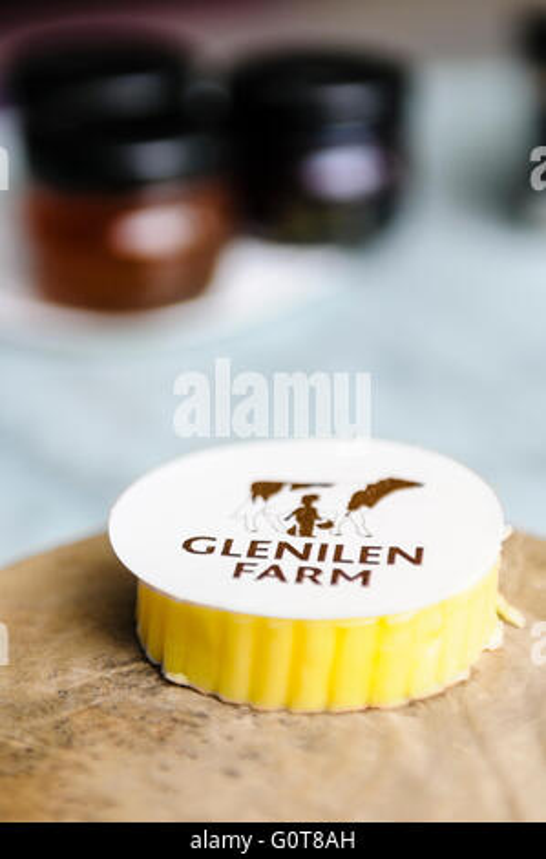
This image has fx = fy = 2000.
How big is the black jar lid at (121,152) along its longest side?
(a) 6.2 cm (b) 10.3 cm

a

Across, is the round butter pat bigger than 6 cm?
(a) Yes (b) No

a

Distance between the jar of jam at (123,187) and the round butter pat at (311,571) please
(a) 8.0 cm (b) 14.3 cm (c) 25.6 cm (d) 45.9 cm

c

